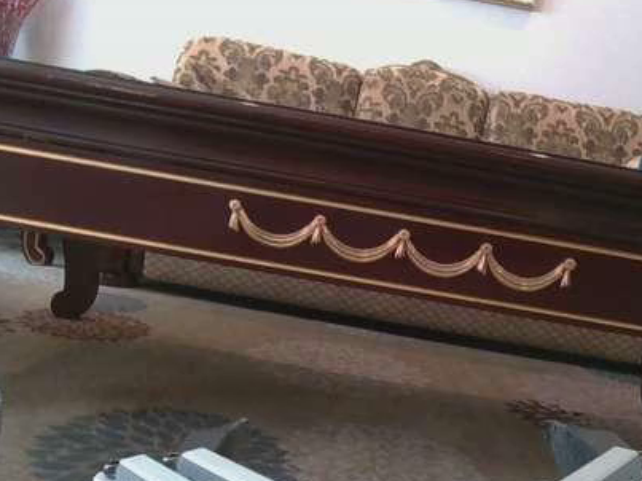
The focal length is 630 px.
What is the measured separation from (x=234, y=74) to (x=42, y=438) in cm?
192.0

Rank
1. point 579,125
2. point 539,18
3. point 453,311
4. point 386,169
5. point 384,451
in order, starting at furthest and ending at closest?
point 539,18 → point 579,125 → point 453,311 → point 384,451 → point 386,169

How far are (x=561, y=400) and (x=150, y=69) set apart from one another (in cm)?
225.9

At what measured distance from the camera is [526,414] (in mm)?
1348

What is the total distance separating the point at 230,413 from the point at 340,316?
94.3cm

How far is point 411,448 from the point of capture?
1066mm

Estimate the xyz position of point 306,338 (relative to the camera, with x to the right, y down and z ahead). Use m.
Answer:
(-0.039, 0.278, 1.756)

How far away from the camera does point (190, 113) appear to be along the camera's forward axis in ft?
2.608

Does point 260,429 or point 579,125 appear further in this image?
point 579,125

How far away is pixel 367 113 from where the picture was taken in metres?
2.510

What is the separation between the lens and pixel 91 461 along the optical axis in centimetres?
86.1

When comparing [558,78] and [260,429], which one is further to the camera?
[558,78]

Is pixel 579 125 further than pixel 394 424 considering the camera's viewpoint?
Yes

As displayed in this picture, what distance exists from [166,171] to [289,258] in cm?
19.2

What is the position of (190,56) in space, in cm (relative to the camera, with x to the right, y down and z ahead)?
(-51.8, -73.4, 260.5)

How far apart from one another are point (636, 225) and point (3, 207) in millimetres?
821

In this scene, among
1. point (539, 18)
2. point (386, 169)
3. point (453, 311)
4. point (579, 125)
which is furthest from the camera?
point (539, 18)

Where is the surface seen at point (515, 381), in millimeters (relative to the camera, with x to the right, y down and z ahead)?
(526, 381, 1631)

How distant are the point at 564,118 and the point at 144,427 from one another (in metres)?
2.093

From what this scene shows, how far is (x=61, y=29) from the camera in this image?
2.951m

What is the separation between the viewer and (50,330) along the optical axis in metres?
1.450

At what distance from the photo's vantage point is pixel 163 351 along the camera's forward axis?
4.679 feet

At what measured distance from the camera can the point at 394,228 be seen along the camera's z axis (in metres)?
0.805
